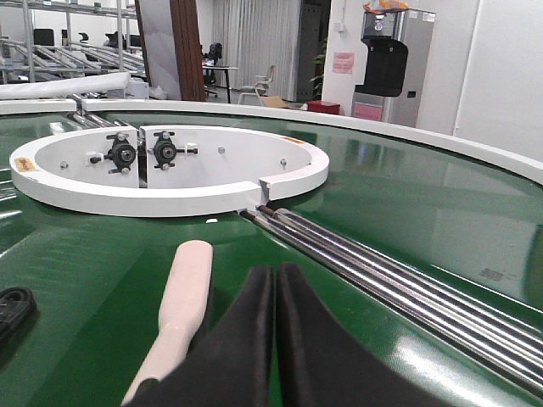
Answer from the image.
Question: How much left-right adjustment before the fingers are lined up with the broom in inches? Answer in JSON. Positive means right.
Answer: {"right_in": -2.8}

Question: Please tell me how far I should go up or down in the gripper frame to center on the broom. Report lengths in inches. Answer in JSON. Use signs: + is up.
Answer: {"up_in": -5.3}

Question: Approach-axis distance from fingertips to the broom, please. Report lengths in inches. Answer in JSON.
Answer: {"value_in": 7.4}

